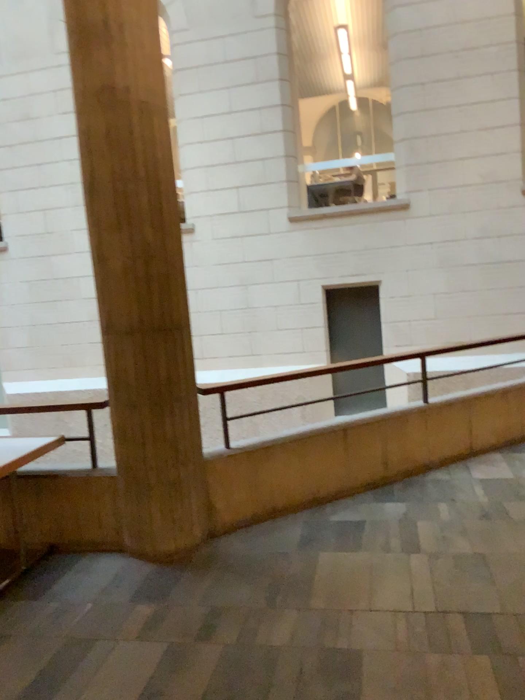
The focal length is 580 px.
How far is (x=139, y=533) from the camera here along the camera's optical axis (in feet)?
11.5

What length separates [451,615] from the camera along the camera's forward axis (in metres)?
2.65

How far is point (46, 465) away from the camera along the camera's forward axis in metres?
3.85

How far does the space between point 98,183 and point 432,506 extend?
2939mm

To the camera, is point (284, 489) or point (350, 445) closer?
point (284, 489)

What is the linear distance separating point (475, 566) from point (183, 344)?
2044 millimetres

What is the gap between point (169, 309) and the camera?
3.45 meters

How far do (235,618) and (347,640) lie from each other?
0.55 metres

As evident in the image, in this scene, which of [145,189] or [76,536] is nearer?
[145,189]

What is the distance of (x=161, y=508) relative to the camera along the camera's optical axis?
3.47 m

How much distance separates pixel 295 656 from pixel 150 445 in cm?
146

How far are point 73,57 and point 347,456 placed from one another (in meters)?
3.16

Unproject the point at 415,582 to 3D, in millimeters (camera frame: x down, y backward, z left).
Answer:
(1195, -2949, -775)

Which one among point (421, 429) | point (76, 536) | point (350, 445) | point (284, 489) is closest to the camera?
point (76, 536)

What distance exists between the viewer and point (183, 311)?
3533mm

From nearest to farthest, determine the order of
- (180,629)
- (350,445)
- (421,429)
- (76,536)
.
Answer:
(180,629) < (76,536) < (350,445) < (421,429)

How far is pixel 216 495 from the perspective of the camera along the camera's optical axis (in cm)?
379

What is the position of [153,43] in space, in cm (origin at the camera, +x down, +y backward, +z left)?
(-173, -329, 63)

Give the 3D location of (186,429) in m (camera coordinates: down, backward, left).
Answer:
(0.50, -3.54, 0.47)

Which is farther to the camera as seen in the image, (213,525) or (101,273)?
(213,525)

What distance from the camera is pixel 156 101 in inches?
130

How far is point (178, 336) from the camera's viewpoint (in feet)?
11.4

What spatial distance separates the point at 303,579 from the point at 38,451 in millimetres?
1869
